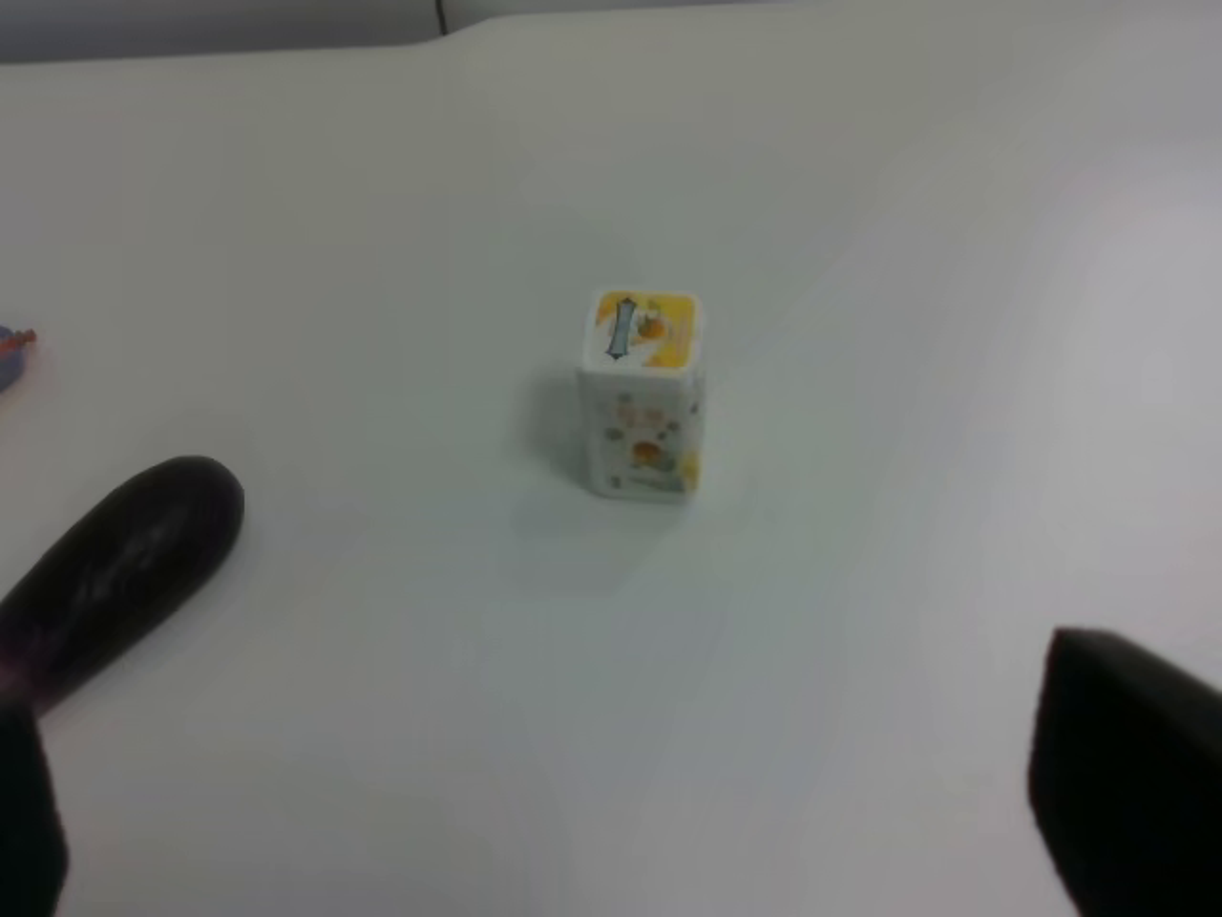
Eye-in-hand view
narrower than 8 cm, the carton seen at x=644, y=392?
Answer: yes
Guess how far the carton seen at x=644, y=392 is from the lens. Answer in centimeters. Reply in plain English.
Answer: The distance between the lens and the carton seen at x=644, y=392 is 38.3 cm.
